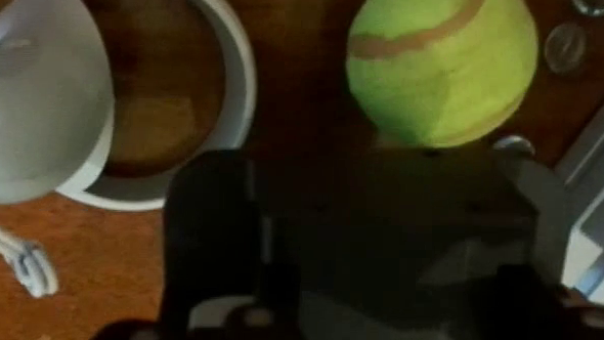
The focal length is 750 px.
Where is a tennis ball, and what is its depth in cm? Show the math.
Location: (442, 30)
Edges: (348, 53), (536, 53)
Apparent size = 536 − 348 = 188 px
Real size ≈ 5.5 cm
Distance from the camera = focal length × real size ÷ apparent size = 750 × 5.5 ÷ 188 = 21.9 cm
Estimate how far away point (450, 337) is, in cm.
14.6
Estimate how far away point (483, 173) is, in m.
0.160
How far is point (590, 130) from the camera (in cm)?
30.3
